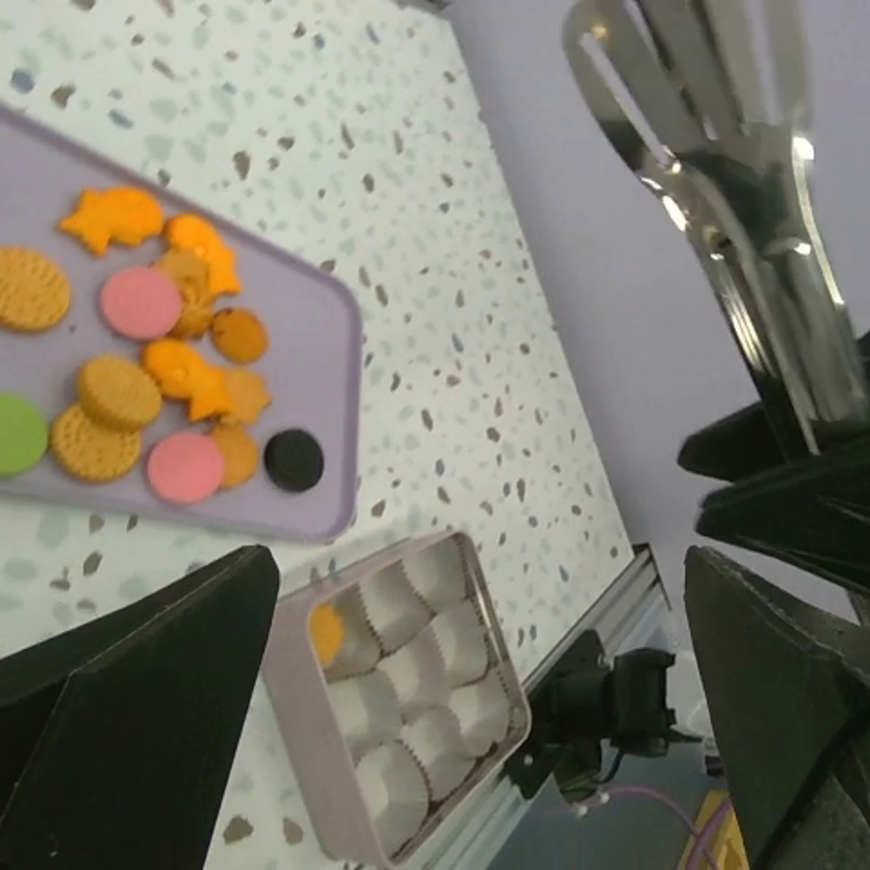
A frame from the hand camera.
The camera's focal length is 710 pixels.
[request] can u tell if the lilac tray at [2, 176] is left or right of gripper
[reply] left
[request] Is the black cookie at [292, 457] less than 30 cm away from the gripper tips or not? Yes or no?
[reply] no
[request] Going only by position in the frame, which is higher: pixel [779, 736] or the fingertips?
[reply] the fingertips
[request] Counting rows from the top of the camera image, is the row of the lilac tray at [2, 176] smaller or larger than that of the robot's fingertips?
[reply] smaller
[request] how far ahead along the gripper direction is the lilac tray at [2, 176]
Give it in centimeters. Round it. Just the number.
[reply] 30
